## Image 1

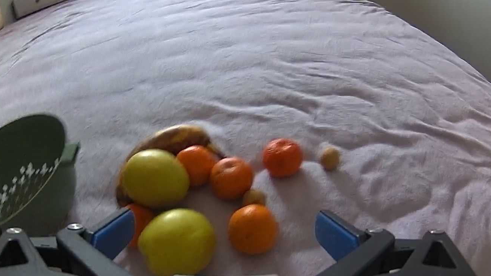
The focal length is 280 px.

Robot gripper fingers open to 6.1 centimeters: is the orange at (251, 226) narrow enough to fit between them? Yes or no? yes
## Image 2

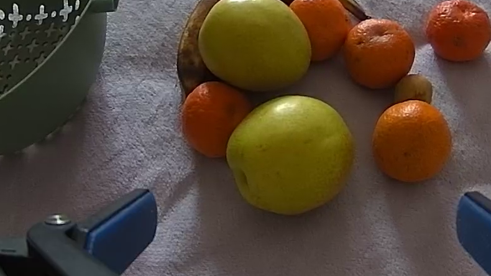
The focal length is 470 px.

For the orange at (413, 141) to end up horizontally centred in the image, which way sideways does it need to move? left
